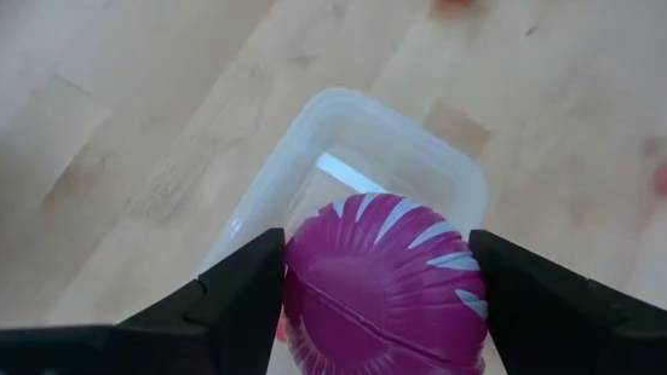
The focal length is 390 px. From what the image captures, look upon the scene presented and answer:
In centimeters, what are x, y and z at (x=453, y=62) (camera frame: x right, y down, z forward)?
(8.8, -9.2, 28.3)

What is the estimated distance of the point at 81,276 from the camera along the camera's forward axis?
0.25m

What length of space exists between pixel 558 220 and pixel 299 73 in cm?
21.3

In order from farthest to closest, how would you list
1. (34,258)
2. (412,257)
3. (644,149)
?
(644,149) → (34,258) → (412,257)

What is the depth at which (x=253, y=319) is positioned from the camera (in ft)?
0.25

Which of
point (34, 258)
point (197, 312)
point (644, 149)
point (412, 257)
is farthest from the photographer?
point (644, 149)

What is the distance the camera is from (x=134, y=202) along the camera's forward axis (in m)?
0.26

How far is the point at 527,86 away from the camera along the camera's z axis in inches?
11.21

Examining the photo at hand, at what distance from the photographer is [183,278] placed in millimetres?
257

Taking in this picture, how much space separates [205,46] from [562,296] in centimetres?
27.1

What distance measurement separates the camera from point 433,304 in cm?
8.2

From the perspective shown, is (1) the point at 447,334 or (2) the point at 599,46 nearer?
(1) the point at 447,334

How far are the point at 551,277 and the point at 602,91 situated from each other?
284mm

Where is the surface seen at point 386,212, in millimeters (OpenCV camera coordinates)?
(13, 6, 94)

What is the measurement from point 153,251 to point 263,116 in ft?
0.37

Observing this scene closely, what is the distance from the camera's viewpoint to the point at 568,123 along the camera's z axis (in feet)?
0.93

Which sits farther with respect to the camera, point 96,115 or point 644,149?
point 644,149

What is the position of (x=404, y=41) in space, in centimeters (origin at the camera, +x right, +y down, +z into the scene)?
(5.2, -10.7, 28.3)

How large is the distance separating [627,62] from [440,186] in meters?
0.18

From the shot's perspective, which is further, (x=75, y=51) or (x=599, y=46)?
(x=599, y=46)

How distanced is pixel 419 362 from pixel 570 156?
10.29 inches

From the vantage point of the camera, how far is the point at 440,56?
0.930ft

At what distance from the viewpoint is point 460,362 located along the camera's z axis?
8.2cm
